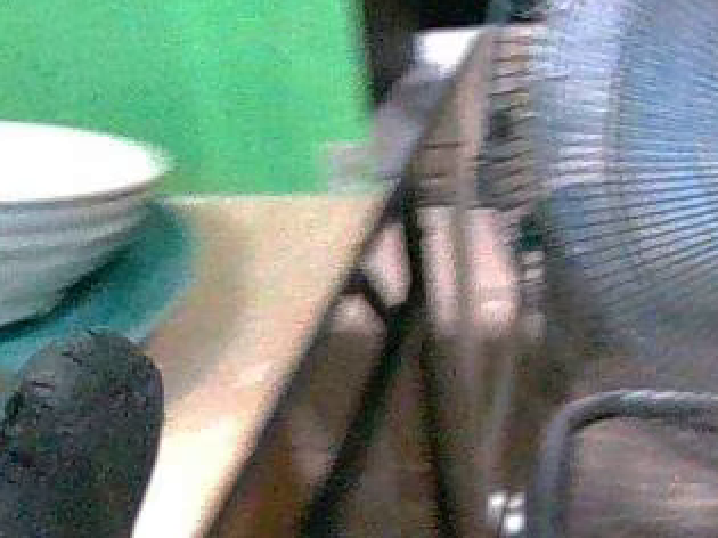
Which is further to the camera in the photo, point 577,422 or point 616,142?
point 577,422

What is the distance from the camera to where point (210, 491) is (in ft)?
0.936

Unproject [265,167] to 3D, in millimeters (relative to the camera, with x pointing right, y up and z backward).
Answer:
(-49, 53, -498)

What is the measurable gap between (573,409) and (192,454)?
410mm

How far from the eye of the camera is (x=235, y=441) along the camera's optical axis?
30.7 centimetres

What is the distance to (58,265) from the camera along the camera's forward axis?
1.126 ft

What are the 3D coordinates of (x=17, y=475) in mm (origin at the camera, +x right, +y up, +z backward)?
(-26, -16, -72)

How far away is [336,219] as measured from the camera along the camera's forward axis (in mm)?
457

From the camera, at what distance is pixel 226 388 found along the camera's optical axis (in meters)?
0.332

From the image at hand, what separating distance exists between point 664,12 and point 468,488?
60.5cm

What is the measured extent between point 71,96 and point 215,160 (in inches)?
3.47

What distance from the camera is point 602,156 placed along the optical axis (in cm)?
46.9

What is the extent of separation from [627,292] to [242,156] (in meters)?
0.219

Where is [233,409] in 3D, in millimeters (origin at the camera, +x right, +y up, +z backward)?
(-43, -49, -321)

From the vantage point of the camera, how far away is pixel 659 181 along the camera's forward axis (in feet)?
1.505

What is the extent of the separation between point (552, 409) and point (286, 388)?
359 mm

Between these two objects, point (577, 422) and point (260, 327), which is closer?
point (260, 327)

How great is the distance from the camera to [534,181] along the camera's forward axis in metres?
0.491

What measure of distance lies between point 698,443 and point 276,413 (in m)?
0.377

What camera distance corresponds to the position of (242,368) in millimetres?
343
